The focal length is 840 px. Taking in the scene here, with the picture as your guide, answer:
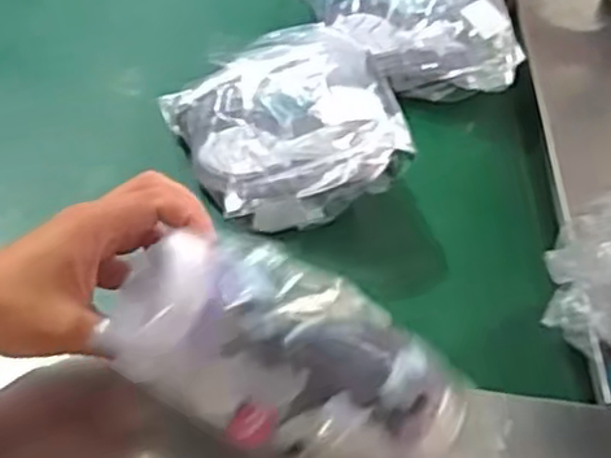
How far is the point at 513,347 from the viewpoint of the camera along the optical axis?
606mm

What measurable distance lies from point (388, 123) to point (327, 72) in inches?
2.93

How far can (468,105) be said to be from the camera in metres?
0.83

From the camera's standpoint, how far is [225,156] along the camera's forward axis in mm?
675

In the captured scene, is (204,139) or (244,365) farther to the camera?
(204,139)

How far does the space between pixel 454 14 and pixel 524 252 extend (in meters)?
0.25

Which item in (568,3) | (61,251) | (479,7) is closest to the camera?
(61,251)

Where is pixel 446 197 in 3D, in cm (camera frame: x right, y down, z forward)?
(12.9, -2.8, 76.6)

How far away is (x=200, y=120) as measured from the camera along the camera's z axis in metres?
0.69

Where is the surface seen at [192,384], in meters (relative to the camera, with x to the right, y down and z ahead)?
(-0.056, 0.077, 0.410)

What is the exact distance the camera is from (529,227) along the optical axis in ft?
2.38

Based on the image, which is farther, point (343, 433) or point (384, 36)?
point (384, 36)

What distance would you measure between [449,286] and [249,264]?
0.896 feet

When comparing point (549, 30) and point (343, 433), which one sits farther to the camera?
point (549, 30)

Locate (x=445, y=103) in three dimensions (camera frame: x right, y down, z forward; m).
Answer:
(0.138, -0.124, 0.832)

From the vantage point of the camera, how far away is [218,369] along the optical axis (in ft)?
1.35

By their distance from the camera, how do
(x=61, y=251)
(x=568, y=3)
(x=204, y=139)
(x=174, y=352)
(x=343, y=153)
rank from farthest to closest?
1. (x=568, y=3)
2. (x=204, y=139)
3. (x=343, y=153)
4. (x=61, y=251)
5. (x=174, y=352)

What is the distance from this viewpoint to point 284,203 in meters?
0.66

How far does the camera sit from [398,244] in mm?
678

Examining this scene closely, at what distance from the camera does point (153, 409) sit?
1.840ft

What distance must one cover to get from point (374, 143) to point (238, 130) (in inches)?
4.60

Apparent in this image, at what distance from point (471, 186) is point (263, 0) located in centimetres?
31.1

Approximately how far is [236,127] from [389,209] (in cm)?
14.5
